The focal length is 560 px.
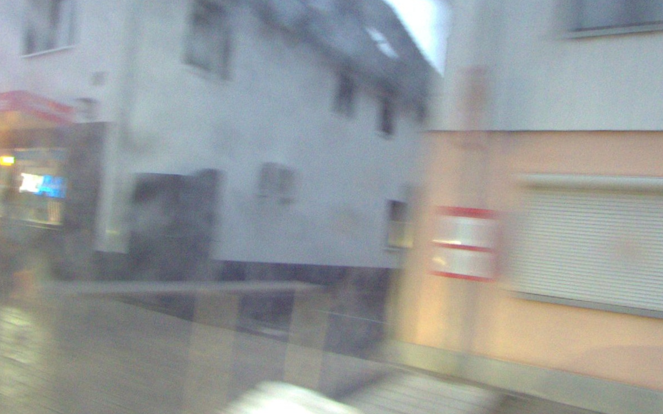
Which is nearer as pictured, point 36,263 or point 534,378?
point 534,378

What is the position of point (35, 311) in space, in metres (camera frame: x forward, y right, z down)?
(6.95, -3.88, 1.33)

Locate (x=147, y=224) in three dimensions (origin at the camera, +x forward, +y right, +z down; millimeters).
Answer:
(8843, -2994, 278)

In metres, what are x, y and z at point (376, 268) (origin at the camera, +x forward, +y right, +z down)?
(16.05, 1.27, 1.73)

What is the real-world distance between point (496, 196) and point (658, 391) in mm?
2420

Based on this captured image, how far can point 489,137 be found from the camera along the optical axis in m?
6.56

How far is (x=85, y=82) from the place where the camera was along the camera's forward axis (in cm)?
897

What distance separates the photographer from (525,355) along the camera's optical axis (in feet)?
20.1

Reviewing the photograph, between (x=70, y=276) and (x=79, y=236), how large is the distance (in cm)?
64

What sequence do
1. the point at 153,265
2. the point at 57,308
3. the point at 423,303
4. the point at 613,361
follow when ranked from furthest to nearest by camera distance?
the point at 153,265 → the point at 57,308 → the point at 423,303 → the point at 613,361

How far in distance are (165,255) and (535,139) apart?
554 centimetres

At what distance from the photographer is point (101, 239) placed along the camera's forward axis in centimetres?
844

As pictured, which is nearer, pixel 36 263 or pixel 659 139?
pixel 659 139

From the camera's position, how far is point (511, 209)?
637 cm

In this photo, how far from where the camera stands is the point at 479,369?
6.27m

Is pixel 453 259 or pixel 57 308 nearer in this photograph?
pixel 453 259

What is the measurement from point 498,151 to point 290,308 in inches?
289

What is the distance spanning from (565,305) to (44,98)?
8736mm

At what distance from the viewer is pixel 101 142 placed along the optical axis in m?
8.67

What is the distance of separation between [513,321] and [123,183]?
604cm

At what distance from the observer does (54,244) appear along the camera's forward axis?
8.99 m

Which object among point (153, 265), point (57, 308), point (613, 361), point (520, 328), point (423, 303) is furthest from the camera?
point (153, 265)

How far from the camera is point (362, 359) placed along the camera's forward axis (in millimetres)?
15530
